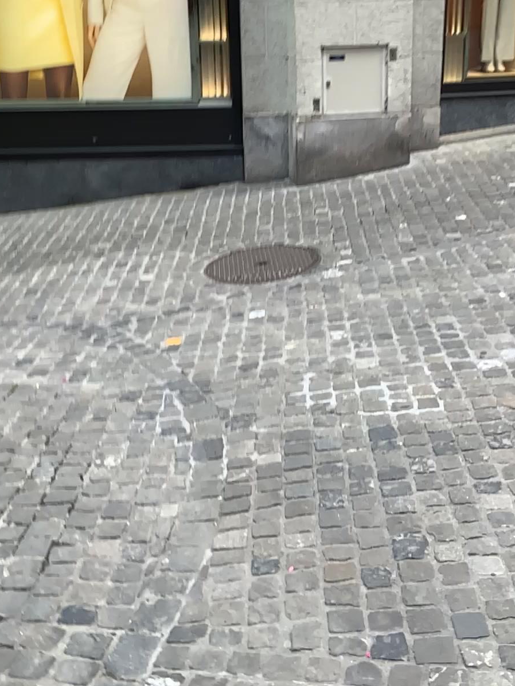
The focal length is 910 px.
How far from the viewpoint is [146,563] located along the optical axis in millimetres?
2670

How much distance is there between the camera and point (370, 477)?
9.87 feet

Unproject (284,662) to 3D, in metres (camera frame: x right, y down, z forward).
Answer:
(0.06, 0.76, 2.23)

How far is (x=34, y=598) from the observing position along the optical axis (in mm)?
2536

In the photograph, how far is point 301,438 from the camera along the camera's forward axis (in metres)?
3.34

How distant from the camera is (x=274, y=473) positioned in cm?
312

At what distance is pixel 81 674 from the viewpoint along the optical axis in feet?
7.38

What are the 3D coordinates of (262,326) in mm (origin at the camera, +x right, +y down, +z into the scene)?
(25, -79, 4494)

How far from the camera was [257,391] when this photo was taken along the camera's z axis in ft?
12.4

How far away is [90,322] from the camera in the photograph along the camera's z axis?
4.79 m

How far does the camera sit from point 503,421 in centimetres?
324

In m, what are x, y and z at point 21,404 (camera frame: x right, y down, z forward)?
(-0.96, 0.25, 3.80)

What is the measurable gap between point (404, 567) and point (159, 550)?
28.2 inches
